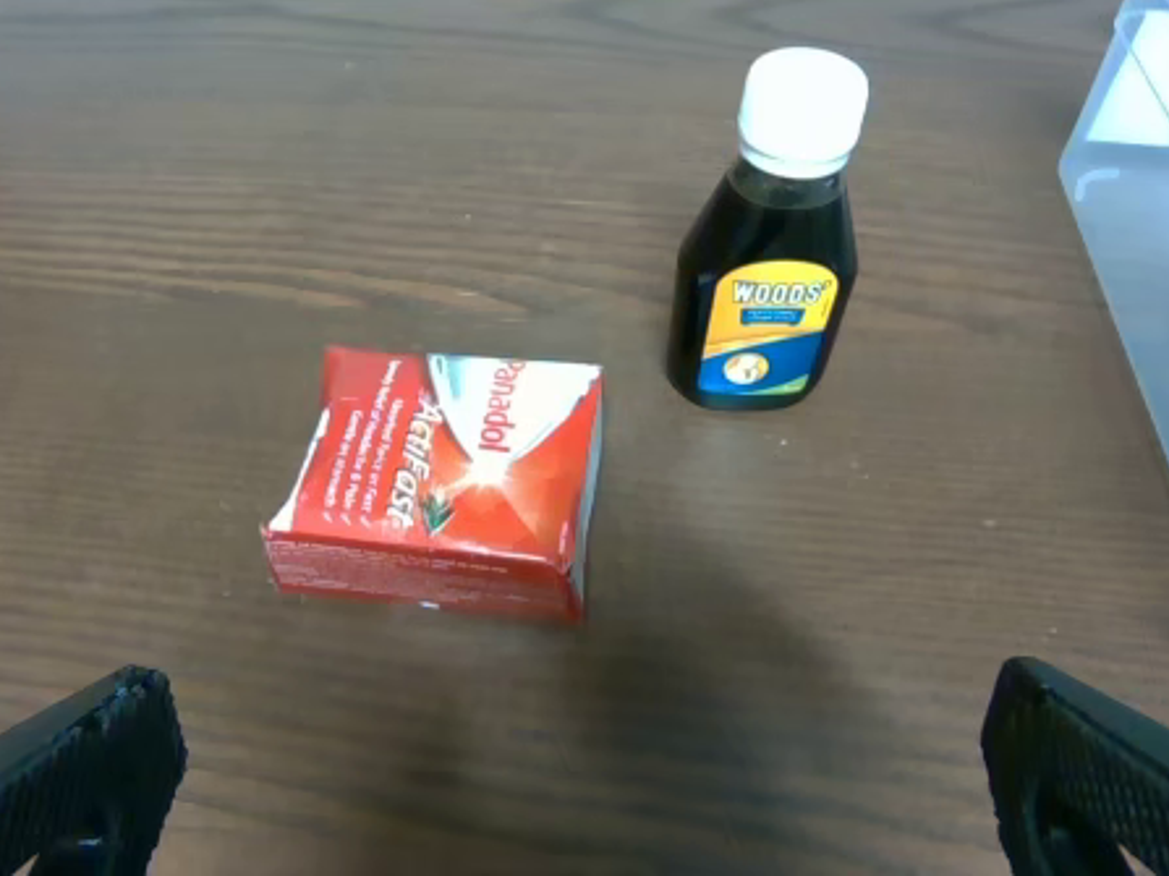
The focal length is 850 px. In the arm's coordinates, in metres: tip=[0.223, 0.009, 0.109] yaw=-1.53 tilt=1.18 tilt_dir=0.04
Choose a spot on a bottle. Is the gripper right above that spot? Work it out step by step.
Bottle: at (767, 262)
Where the gripper would land: below the picture
Offset right in the picture ≈ 0.057 m
Offset up in the picture ≈ 0.148 m
Picture right, in the arm's axes = (cos(yaw), sin(yaw)) = (cos(-1.53), sin(-1.53)) = (0.041, -0.999)
Picture up, in the arm's axes = (-sin(yaw), cos(yaw)) = (0.999, 0.041)
Move = offset right × picture right + offset up × picture up = 0.057 × (0.041, -0.999) + 0.148 × (0.999, 0.041) = (0.150, -0.051) m
New position = tip + move = (0.223, 0.009) + (0.150, -0.051) = (0.373, -0.042) m
Distance to move = √(0.150² + (-0.051)²) = 0.158 m
Lined up (within 0.02 m)? 0.158 ≥ 0.02, so no
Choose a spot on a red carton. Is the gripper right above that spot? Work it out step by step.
Red carton: at (435, 513)
Where the gripper would land: below the picture
Offset right in the picture ≈ -0.032 m
Offset up in the picture ≈ 0.086 m
Picture right, in the arm's axes = (cos(yaw), sin(yaw)) = (cos(-1.53), sin(-1.53)) = (0.041, -0.999)
Picture up, in the arm's axes = (-sin(yaw), cos(yaw)) = (0.999, 0.041)
Move = offset right × picture right + offset up × picture up = -0.032 × (0.041, -0.999) + 0.086 × (0.999, 0.041) = (0.085, 0.035) m
New position = tip + move = (0.223, 0.009) + (0.085, 0.035) = (0.308, 0.044) m
Distance to move = √(0.085² + 0.035²) = 0.092 m
Lined up (within 0.02 m)? 0.092 ≥ 0.02, so no
